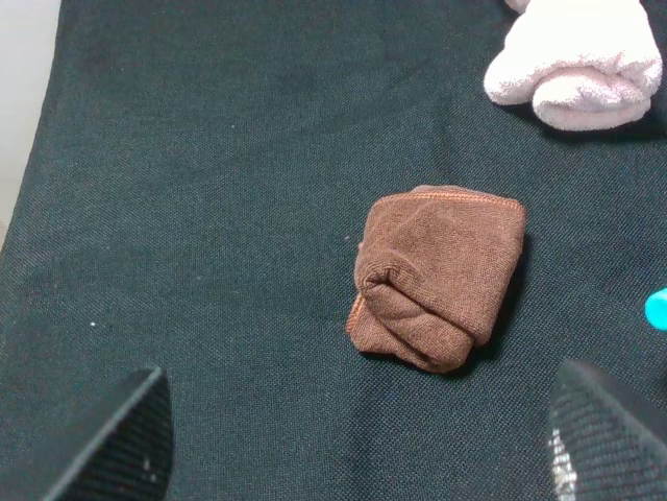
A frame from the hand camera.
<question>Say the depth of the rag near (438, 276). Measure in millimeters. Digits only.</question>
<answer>361</answer>
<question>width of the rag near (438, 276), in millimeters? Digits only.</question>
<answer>88</answer>
